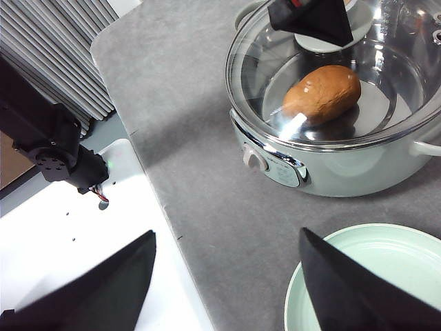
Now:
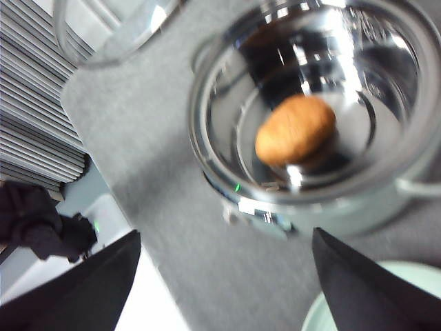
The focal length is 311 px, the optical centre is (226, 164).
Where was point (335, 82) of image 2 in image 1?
[364, 65]
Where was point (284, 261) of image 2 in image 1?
[286, 215]
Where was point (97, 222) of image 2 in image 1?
[111, 161]
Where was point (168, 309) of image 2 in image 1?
[168, 245]
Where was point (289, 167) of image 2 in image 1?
[307, 130]
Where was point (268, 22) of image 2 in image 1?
out of view
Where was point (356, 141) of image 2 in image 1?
[373, 117]
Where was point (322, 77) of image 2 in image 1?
[353, 59]
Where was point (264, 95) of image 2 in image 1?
[295, 66]
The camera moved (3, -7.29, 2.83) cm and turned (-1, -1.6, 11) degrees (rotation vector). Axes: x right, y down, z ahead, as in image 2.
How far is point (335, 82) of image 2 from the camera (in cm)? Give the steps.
Same point in image 1: (364, 65)
Lens distortion: small
Without the rotation = (364, 65) rotated by (1, 1.6, -11) degrees = (353, 32)
Disparity in y = 32 - 82 = -50 px
Pixels from centre = 32 - 164 = -132 px
Depth = (focal length * move down - pixels from centre * move ahead) / disparity = (311 * (-7.29) - (-132) * 2.83) / (-50) = (-2267.19 - (-373.56)) / (-50) = -1893.63 / (-50) = 37.9 cm
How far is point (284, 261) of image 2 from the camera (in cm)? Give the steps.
Same point in image 1: (286, 215)
Lens distortion: small
Without the rotation = (286, 215) rotated by (1, 1.6, -11) degrees = (303, 197)
Disparity in y = 197 - 261 = -64 px
Pixels from centre = 197 - 164 = 33 px
Depth = (focal length * move down - pixels from centre * move ahead) / disparity = (311 * (-7.29) - 33 * 2.83) / (-64) = (-2267.19 - 93.39) / (-64) = -2360.58 / (-64) = 36.9 cm
